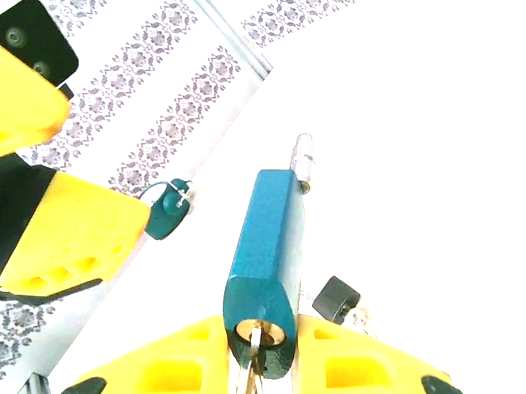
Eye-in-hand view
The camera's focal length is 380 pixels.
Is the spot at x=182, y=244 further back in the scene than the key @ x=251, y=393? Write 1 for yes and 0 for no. 1
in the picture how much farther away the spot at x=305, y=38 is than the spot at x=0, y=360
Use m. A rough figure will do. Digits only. 0.12
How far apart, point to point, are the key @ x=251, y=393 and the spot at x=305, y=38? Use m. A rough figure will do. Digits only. 0.74
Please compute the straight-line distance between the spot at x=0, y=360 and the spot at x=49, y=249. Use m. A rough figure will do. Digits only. 0.62
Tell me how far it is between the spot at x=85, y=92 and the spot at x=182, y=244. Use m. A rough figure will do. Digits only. 0.34
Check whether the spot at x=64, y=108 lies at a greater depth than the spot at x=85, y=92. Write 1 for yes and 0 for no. 0
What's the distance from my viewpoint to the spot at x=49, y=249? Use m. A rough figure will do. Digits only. 0.15
